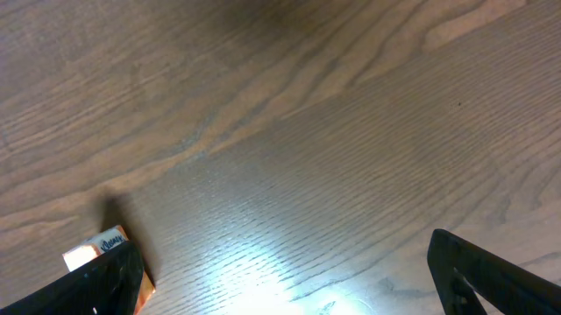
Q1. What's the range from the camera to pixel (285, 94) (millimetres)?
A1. Looks like 264mm.

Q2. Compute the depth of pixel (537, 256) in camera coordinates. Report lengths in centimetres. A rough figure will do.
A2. About 27cm from the camera.

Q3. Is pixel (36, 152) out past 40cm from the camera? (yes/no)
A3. No.

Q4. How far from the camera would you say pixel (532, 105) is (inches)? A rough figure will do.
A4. Around 10in.

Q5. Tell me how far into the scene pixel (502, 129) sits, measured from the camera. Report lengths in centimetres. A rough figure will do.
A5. Close to 27cm.

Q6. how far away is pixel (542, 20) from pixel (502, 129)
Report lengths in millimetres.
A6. Approximately 104mm.

